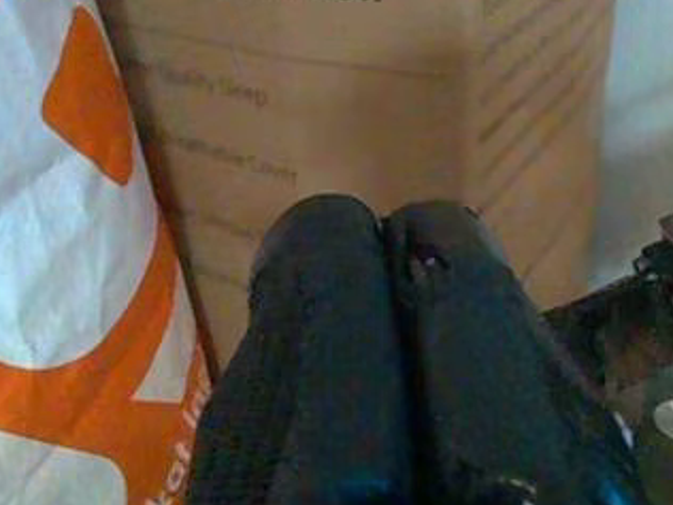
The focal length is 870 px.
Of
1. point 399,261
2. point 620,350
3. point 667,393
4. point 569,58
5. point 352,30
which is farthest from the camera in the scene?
point 667,393

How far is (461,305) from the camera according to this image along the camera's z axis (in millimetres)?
71

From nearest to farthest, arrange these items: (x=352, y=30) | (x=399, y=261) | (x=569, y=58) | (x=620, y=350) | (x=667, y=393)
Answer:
(x=399, y=261), (x=620, y=350), (x=352, y=30), (x=569, y=58), (x=667, y=393)

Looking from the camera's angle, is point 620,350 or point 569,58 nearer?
point 620,350

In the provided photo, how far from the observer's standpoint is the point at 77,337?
0.919 feet

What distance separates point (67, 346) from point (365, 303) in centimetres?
22.2

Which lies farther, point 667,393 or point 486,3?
point 667,393

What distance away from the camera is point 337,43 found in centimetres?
27.8

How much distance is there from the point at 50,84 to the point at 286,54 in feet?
0.27

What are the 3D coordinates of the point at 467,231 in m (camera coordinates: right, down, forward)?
(0.012, -0.002, 0.081)

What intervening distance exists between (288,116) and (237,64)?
26 mm

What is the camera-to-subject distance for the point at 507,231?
0.33 meters

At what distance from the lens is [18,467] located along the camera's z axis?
26.5cm

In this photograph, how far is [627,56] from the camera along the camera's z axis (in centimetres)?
43.5

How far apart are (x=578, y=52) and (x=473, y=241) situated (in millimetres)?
301

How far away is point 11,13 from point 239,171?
0.12 m

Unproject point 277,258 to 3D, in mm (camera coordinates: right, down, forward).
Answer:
(-6, 1, 84)

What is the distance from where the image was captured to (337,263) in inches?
3.09

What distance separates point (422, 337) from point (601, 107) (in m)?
0.38

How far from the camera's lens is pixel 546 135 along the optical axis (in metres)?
0.34

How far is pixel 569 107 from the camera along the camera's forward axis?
14.43 inches

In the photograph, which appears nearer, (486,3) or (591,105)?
(486,3)

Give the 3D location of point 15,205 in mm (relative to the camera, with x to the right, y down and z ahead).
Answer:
(-91, -13, 245)
